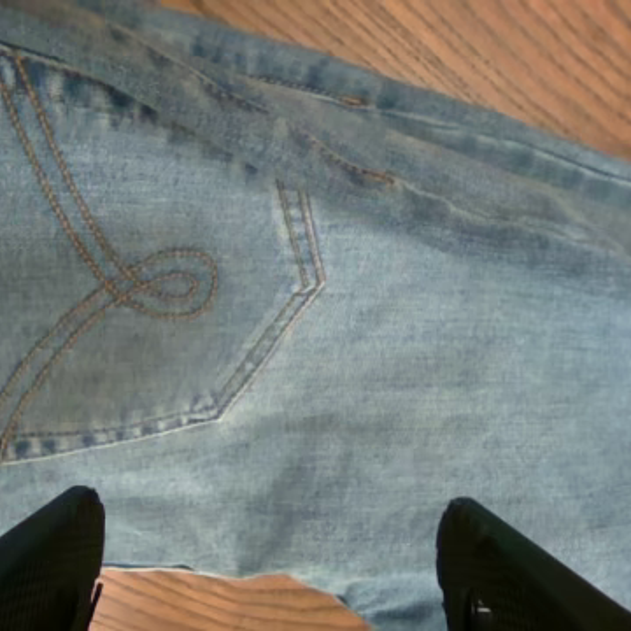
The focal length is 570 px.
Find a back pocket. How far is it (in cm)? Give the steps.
Location: (85, 274)
Edge pixels: (74, 70), (87, 447)
Apparent span = sqrt((87 - 74)^2 + (447 - 70)^2) = 377 px
Physical span: about 14.0 cm
Distance = focal length * physical span / apparent span = 570 * 14.0 / 377 = 21.2 cm
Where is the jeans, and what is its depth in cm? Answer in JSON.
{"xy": [139, 260], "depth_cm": 21.5}
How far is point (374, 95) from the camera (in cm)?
21.2
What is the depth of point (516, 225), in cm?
24.0
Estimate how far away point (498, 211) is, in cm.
23.7
